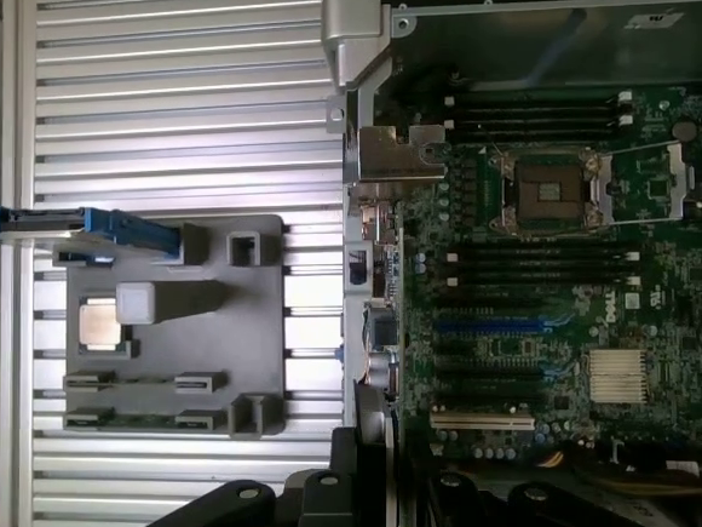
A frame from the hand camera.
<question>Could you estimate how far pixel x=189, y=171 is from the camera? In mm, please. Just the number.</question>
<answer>468</answer>
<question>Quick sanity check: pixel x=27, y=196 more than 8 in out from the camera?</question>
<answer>yes</answer>
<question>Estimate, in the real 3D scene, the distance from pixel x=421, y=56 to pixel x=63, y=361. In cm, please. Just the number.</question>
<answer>44.3</answer>
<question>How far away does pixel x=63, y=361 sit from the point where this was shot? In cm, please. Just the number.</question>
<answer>47.2</answer>
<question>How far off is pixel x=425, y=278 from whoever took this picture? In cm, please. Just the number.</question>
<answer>42.4</answer>
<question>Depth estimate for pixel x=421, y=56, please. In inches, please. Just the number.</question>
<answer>14.1</answer>
